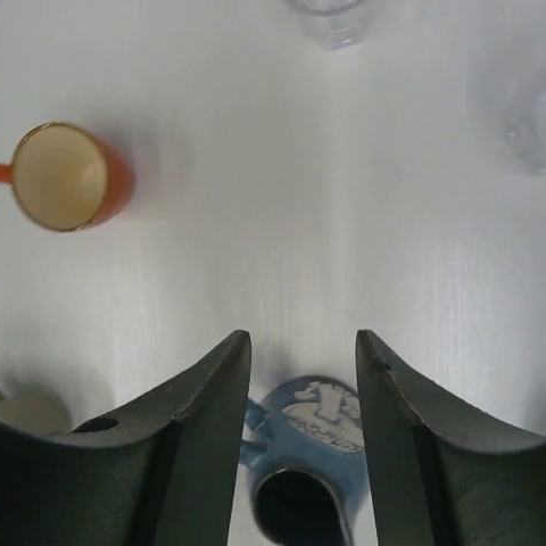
Is the width of the orange cup located at 71,182 above 3 centimeters? Write 1 for yes and 0 for no.
1
Estimate the true distance between the blue mug located at 304,455 and the orange cup located at 71,182. Use a full sentence.
distance from the blue mug located at 304,455 to the orange cup located at 71,182 is roughly 23.5 centimeters
From the camera's point of view, is the orange cup located at 71,182 or the blue mug located at 304,455 farther away? Use a full sentence.
Ranking the blue mug located at 304,455 and the orange cup located at 71,182 by depth, the farther comes out as the orange cup.
